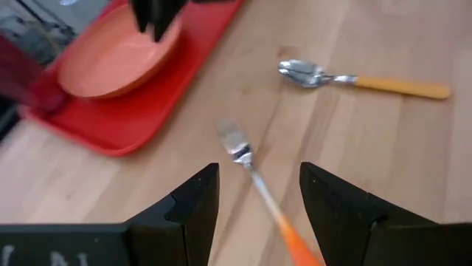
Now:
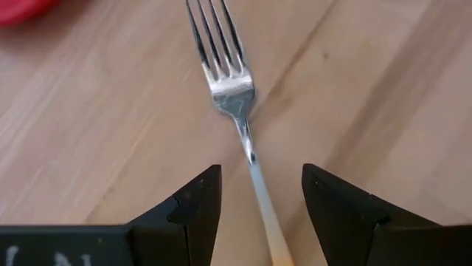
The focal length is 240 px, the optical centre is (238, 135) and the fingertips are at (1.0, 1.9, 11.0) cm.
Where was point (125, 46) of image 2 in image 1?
[187, 144]
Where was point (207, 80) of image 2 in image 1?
[226, 149]
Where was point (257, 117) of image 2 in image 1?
[255, 160]
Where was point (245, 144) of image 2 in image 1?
[251, 174]
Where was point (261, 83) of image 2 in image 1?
[253, 143]
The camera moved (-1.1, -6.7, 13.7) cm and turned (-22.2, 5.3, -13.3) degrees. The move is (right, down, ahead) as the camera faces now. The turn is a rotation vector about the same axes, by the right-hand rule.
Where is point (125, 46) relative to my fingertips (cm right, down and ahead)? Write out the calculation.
Match in image 1: (187, 144)
Lens distortion: small
With the camera's turn undone = (187, 144) rotated by (22.2, -5.3, 13.3) degrees = (169, 31)
Shift in x = 169 − 125 = 44 px
Pixels from centre = 169 − 238 = -69 px
Depth = (focal length × move right − pixels from centre × move ahead) ÷ shift = (240 × (-1.1) − (-69) × 13.7) ÷ 44 = (-264 − (-945.3)) ÷ 44 = 681.3 ÷ 44 = 15.5 cm
Right of the camera = (x − centre x) × depth ÷ focal length = (125 − 238) × 15.5 ÷ 240 = -7.3 cm
Down from the camera = (y − centre y) × depth ÷ focal length = (46 − 135) × 15.5 ÷ 240 = -5.7 cm
From the fingertips = (right, down, depth) − fingertips = (-7.3, -5.7, 15.5) − (1.0, 1.9, 11.0) = (-8.3, -7.6, 4.5) cm
Would closing now pinch that exact spot? no
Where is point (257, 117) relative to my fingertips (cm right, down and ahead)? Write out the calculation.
Match in image 1: (255, 160)
Lens distortion: small
With the camera's turn undone = (255, 160) rotated by (22.2, -5.3, 13.3) degrees = (238, 67)
Shift in y = 67 − 117 = -50 px
Pixels from centre = 67 − 135 = -68 px
Depth = (focal length × move down − pixels from centre × move ahead) ÷ shift = (240 × (-6.7) − (-68) × 13.7) ÷ (-50) = (-1608 − (-931.6)) ÷ (-50) = -676.4 ÷ (-50) = 13.5 cm
Right of the camera = (x − centre x) × depth ÷ focal length = (257 − 238) × 13.5 ÷ 240 = 1.1 cm
Down from the camera = (y − centre y) × depth ÷ focal length = (117 − 135) × 13.5 ÷ 240 = -1.0 cm
From the fingertips = (right, down, depth) − fingertips = (1.1, -1.0, 13.5) − (1.0, 1.9, 11.0) = (0.1, -2.9, 2.5) cm
Would closing now pinch that exact spot? no
